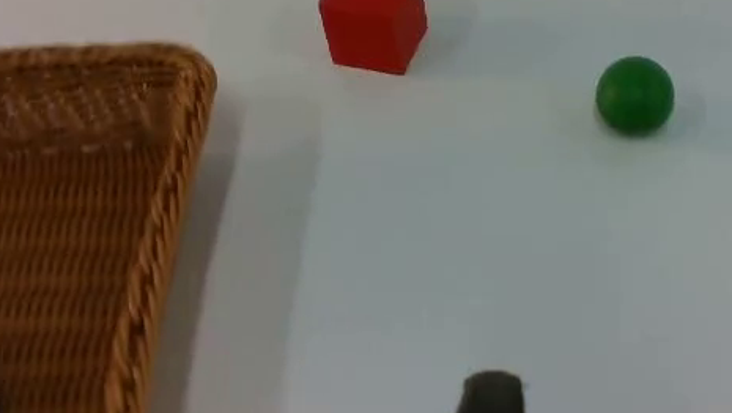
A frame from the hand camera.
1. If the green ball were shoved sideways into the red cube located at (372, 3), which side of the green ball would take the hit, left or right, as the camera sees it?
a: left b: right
a: left
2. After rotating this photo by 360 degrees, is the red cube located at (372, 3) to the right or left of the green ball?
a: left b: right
a: left
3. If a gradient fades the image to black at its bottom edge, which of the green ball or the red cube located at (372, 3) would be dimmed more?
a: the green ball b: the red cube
a: the green ball
